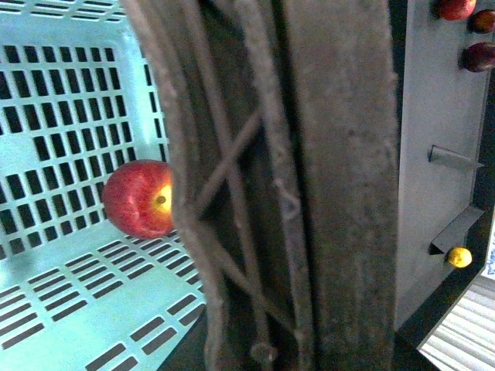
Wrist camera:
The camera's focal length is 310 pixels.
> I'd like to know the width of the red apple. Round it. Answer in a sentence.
I'd estimate 5 cm.
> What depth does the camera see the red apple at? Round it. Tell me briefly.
Looks like 26 cm.
